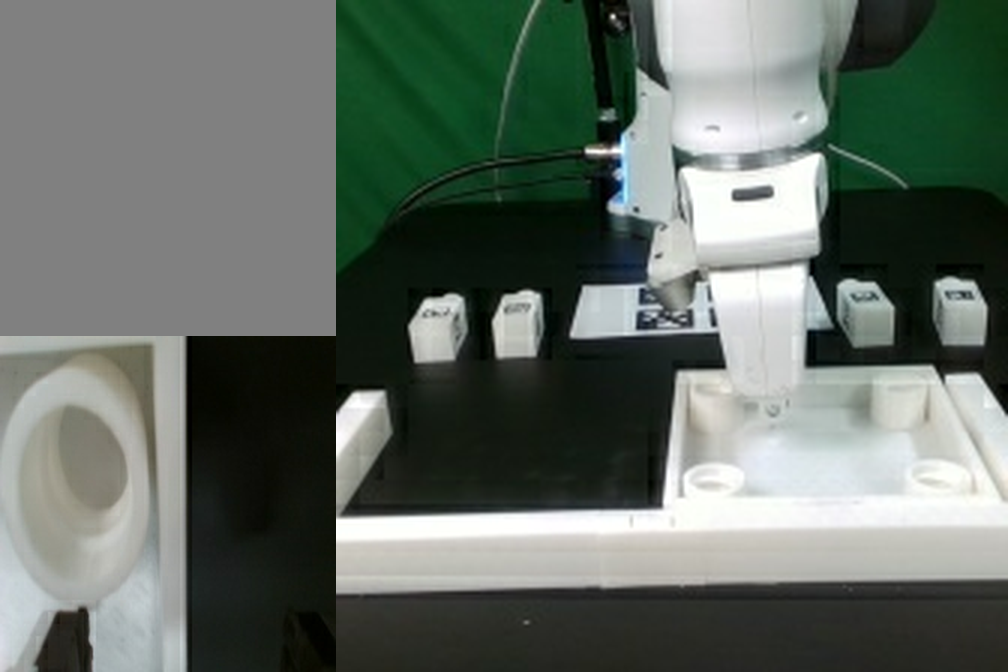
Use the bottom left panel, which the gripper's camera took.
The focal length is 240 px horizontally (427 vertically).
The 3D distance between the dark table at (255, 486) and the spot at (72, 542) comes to 6.6 cm.
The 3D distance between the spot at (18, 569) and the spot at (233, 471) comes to 8.1 cm.
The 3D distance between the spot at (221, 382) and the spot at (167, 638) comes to 5.0 cm.
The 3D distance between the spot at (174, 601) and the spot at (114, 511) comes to 2.8 cm.
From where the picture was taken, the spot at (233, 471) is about 8.9 cm away.
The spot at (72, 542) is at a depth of 7.0 cm.
